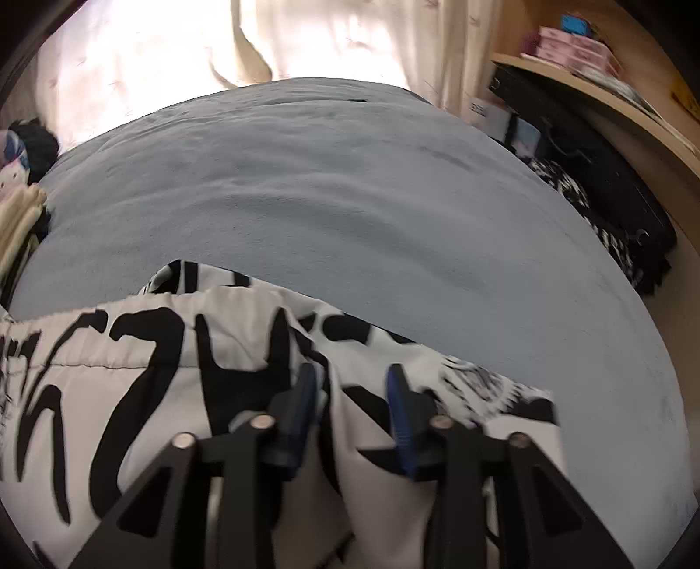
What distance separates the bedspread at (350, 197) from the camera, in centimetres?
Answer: 22.1 centimetres.
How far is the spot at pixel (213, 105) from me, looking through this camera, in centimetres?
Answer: 45.3 centimetres.
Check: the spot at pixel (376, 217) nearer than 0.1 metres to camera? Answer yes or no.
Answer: No.
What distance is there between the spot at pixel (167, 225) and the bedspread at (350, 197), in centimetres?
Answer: 16.6 centimetres.
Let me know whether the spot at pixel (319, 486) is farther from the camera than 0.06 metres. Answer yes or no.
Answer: Yes.
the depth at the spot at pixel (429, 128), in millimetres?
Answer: 367 millimetres.
